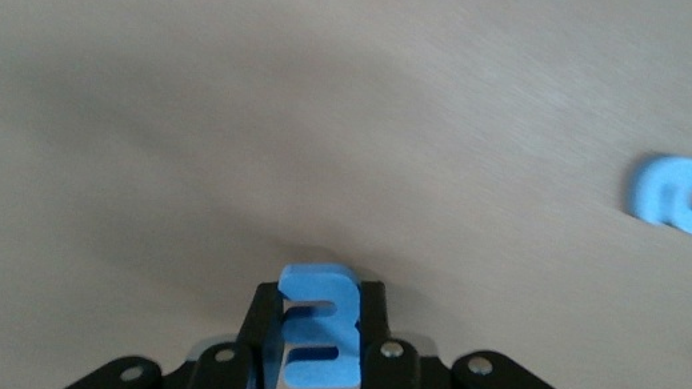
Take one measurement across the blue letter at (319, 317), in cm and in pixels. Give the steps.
Actual size ≈ 3.9 cm
Edge pixels: (319, 264), (319, 388)
Size in the image = 388 − 264 = 124 px
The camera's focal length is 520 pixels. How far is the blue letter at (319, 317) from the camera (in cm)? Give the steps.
Depth = focal length × actual size ÷ size in the image = 520 × 3.9 ÷ 124 = 16.4 cm
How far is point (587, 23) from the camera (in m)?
0.16
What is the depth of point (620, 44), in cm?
16.2
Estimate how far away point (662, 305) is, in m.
0.17
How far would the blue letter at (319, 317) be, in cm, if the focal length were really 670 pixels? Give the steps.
Depth = focal length × actual size ÷ size in the image = 670 × 3.9 ÷ 124 = 21.1 cm
